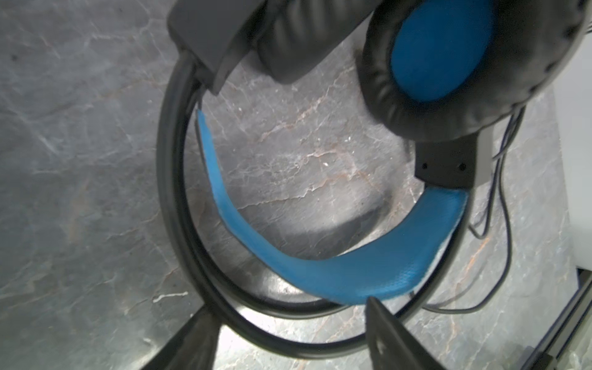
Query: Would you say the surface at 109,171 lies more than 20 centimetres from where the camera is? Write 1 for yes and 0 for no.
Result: 0
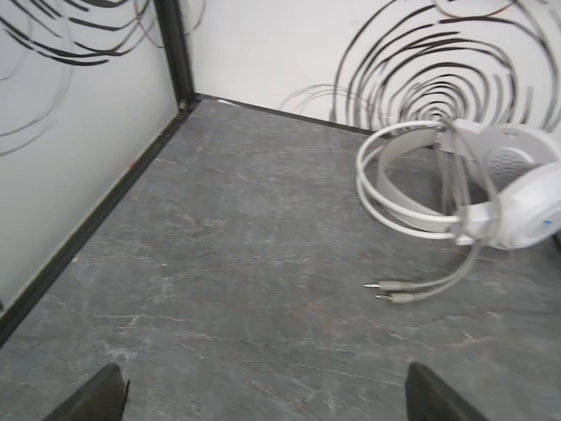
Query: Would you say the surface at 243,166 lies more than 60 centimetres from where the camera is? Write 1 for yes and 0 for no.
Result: 0
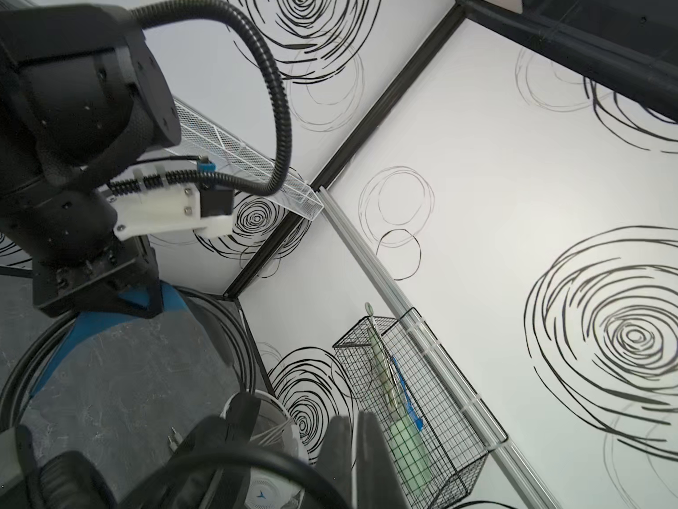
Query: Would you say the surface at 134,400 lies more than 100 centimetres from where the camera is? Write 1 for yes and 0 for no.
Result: 0
